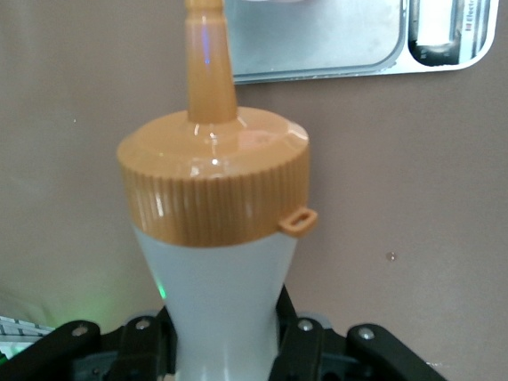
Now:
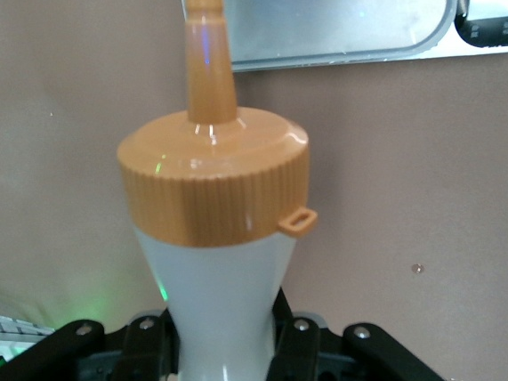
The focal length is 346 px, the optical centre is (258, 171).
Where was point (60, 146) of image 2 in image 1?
[78, 149]
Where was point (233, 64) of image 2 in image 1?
[235, 75]
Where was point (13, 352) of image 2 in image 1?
[13, 352]
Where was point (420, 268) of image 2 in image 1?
[393, 256]
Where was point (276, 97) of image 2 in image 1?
[269, 106]
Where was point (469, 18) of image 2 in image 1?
[418, 43]
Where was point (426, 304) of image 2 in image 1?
[400, 290]
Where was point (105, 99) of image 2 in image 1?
[123, 108]
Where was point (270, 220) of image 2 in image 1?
moved
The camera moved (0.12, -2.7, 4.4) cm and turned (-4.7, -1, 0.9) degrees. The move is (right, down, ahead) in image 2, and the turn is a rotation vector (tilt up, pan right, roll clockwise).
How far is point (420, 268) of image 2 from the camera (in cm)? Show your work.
Same point in image 1: (393, 256)
Lens distortion: small
Corrected for the turn = (393, 256) rotated by (4.7, 1, -0.9) degrees = (399, 225)
Disparity in y = 225 - 268 = -43 px
Pixels from centre = 225 - 171 = 54 px
Depth = (focal length · move down - pixels from centre · move ahead) / disparity = (346 · (-2.7) - 54 · 4.4) / (-43) = (-934.2 - 237.6) / (-43) = -1171.8 / (-43) = 27.3 cm
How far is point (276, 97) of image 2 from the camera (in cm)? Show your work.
Same point in image 1: (269, 106)
Lens distortion: small
Corrected for the turn = (269, 106) rotated by (4.7, 1, -0.9) degrees = (274, 76)
Disparity in y = 76 - 97 = -21 px
Pixels from centre = 76 - 171 = -95 px
Depth = (focal length · move down - pixels from centre · move ahead) / disparity = (346 · (-2.7) - (-95) · 4.4) / (-21) = (-934.2 - (-418)) / (-21) = -516.2 / (-21) = 24.6 cm
